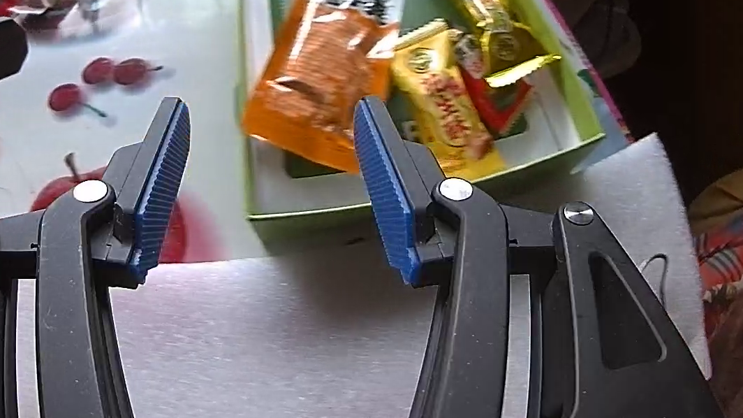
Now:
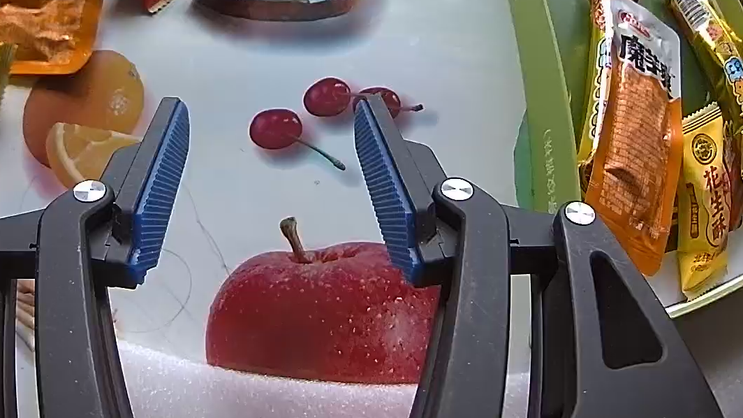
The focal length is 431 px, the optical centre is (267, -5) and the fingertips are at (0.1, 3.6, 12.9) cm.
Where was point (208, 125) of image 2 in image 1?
[23, 103]
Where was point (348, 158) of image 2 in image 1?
[109, 109]
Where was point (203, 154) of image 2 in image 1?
[20, 122]
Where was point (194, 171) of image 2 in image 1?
[15, 133]
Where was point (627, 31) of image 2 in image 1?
out of view
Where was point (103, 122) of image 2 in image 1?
out of view
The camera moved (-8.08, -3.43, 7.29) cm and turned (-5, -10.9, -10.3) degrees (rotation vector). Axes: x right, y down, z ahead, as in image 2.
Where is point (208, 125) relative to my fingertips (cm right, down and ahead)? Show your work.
Same point in image 1: (23, 103)
Lens distortion: large, but it mostly cancels out here
Corrected for the turn = (23, 103) rotated by (5, 10.9, 10.3) degrees = (114, 23)
Parallax in y = 23 - 125 = -102 px
Pixels from centre = 23 - (-5) = 28 px
Depth = (focal length · move down - pixels from centre · move ahead) / parallax = (431 · (-3.43) - 28 · 7.29) / (-102) = (-1478.33 - 204.12) / (-102) = -1682.45 / (-102) = 16.5 cm
Right of the camera ≈ -2.4 cm
Down from the camera ≈ 5.2 cm
Offset = (right, down, depth) - fingertips = (-2.4, 5.2, 16.5) - (0.1, 3.6, 12.9) = (-2.5, 1.6, 3.6) cm
Between the fingers? no
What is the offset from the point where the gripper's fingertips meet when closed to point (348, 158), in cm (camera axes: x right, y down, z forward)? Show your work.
Same point in image 1: (109, 109)
Lens distortion: too large to triangulate
Depth by eye ≈ 15.6 cm
Right of the camera ≈ 3.1 cm
Down from the camera ≈ 6.3 cm
Offset = (right, down, depth) - fingertips = (3.1, 6.3, 15.6) - (0.1, 3.6, 12.9) = (3.0, 2.7, 2.7) cm
Between the fingers? no
